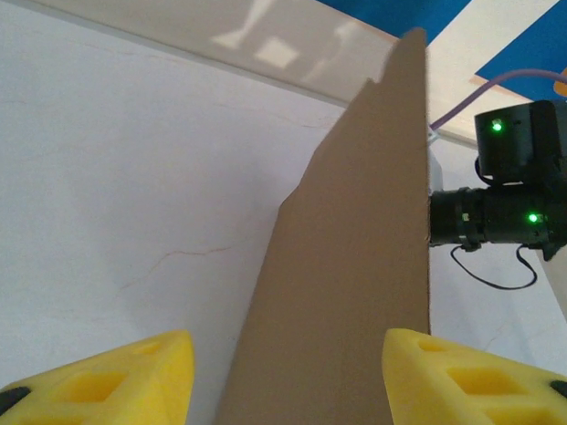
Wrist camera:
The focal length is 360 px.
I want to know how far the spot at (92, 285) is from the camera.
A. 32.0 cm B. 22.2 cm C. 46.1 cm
A
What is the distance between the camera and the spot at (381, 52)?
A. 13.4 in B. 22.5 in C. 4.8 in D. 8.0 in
B
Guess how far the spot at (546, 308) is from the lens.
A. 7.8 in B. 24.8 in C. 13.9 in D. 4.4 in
B
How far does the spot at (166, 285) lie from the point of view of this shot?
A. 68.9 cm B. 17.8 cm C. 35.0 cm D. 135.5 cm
C
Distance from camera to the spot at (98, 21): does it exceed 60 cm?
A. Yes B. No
B
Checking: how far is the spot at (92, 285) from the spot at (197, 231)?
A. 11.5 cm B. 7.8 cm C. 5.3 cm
A
